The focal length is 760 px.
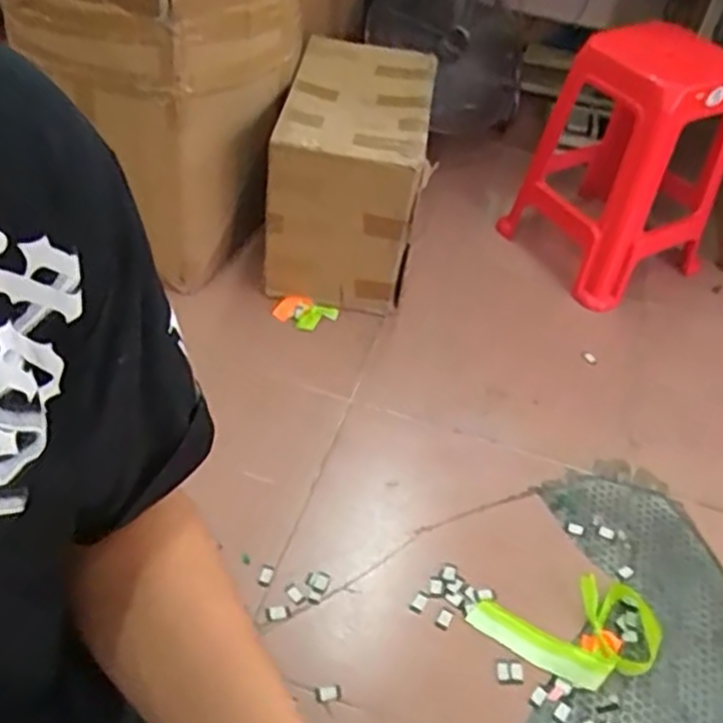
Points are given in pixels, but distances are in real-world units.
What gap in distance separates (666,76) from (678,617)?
1.10 m

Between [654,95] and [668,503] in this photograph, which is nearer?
[668,503]

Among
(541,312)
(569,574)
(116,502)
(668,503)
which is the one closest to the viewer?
(116,502)

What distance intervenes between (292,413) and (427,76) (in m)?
0.87

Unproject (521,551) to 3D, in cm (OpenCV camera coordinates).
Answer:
(28.9, 34.2, 135.9)

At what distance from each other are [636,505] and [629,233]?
26.59 inches

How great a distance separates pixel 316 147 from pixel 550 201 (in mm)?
669

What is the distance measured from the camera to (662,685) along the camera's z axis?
1218 mm

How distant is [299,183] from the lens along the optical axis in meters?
1.57

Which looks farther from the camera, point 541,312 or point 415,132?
point 541,312

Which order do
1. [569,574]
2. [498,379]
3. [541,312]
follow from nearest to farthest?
[569,574] < [498,379] < [541,312]

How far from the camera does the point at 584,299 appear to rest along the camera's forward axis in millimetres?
1927

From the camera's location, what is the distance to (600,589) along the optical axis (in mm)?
1322

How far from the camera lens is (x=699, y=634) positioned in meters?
1.30

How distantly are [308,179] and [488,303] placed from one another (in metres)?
0.56

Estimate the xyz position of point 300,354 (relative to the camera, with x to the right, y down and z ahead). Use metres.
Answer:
(-0.138, -0.017, 1.695)

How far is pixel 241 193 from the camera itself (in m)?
1.74

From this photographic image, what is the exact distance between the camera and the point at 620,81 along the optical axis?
167.1cm

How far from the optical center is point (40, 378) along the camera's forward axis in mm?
292

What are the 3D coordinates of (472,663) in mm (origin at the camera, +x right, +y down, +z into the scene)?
(181, 492, 1230)

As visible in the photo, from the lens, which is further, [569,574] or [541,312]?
[541,312]

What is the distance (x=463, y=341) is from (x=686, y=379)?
50.9 centimetres

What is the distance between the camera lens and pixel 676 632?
1.30m
